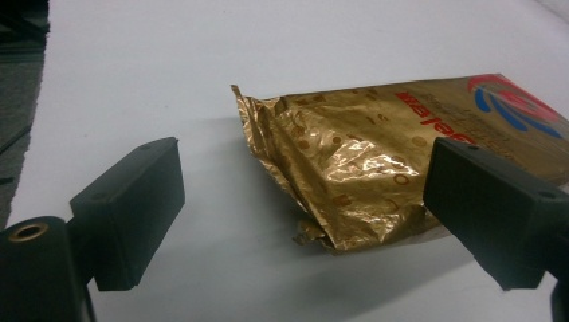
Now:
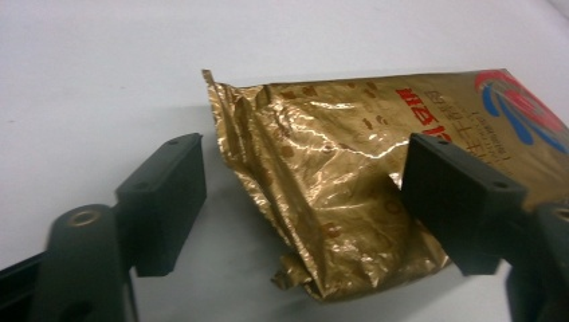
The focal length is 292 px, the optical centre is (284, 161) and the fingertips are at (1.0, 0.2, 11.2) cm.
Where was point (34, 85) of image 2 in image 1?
[100, 108]
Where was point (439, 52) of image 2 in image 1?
[441, 63]
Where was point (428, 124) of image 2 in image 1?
[426, 116]
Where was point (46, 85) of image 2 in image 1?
[108, 108]
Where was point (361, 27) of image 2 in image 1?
[366, 46]
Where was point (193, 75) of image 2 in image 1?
[222, 94]
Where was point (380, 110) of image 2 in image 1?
[381, 109]
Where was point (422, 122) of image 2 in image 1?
[420, 115]
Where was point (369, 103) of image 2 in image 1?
[371, 105]
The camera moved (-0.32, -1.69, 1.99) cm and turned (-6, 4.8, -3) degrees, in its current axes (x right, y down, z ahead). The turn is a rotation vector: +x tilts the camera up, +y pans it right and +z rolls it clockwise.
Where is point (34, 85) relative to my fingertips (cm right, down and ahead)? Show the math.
Match in image 1: (100, 108)
Lens distortion: small
Without the rotation = (100, 108) rotated by (6, -4.8, 3) degrees = (62, 60)
Disparity in x = 62 - 34 = 28 px
Pixels from centre = 62 - 284 = -222 px
Depth = (focal length * move right - pixels from centre * move ahead) / disparity = (292 * (-0.32) - (-222) * 1.99) / 28 = (-93.44 - (-441.78)) / 28 = 348.34 / 28 = 12.4 cm
Right of the camera = (x - centre x) * depth / focal length = (34 - 284) * 12.4 / 292 = -10.6 cm
Down from the camera = (y - centre y) * depth / focal length = (85 - 161) * 12.4 / 292 = -3.2 cm
Offset = (right, down, depth) - fingertips = (-10.6, -3.2, 12.4) - (1.0, 0.2, 11.2) = (-11.6, -3.4, 1.2) cm
Would the fingertips close on that exact spot? no
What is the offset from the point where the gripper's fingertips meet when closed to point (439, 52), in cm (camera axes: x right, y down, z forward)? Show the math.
Match in image 1: (441, 63)
Lens distortion: small
Without the rotation = (441, 63) rotated by (6, -4.8, 3) degrees = (422, 40)
Disparity in x = 422 - 439 = -17 px
Pixels from centre = 422 - 284 = 138 px
Depth = (focal length * move right - pixels from centre * move ahead) / disparity = (292 * (-0.32) - 138 * 1.99) / (-17) = (-93.44 - 274.62) / (-17) = -368.06 / (-17) = 21.7 cm
Right of the camera = (x - centre x) * depth / focal length = (439 - 284) * 21.7 / 292 = 11.5 cm
Down from the camera = (y - centre y) * depth / focal length = (52 - 161) * 21.7 / 292 = -8.1 cm
Offset = (right, down, depth) - fingertips = (11.5, -8.1, 21.7) - (1.0, 0.2, 11.2) = (10.5, -8.3, 10.5) cm
Would the fingertips close on that exact spot? no
